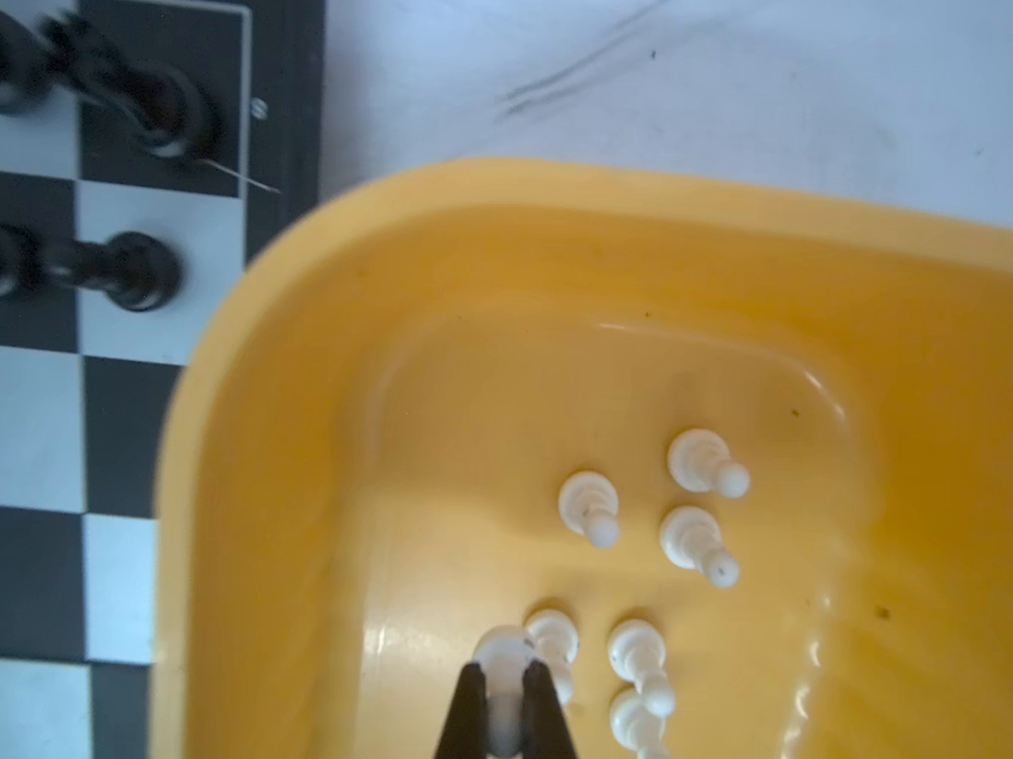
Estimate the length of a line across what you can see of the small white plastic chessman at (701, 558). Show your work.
Physical size: about 2.2 cm
Endpoints: (675, 508), (716, 586)
Size in the image = sqrt((716 - 675)^2 + (586 - 508)^2) = 88 px
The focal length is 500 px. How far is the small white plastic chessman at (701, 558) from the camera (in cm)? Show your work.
Distance = focal length * physical size / size in the image = 500 * 2.2 / 88 = 12.5 cm
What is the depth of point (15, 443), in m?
0.116
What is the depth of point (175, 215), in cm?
10.9
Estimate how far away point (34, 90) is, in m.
0.103
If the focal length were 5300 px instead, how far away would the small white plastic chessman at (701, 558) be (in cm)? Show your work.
Distance = focal length * physical size / size in the image = 5300 * 2.2 / 88 = 132.5 cm
